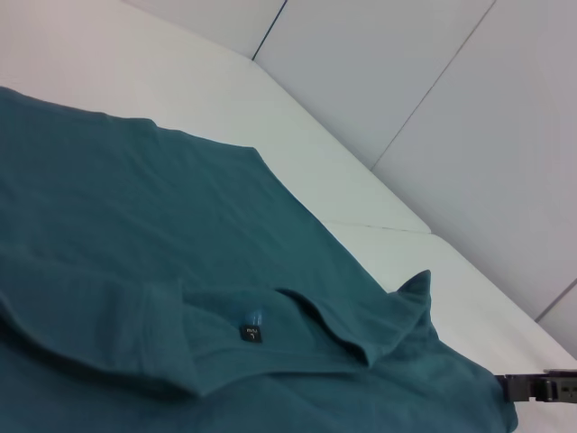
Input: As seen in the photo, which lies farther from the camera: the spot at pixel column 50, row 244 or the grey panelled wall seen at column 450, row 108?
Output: the grey panelled wall seen at column 450, row 108
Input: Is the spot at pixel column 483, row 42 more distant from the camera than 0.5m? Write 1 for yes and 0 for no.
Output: 1
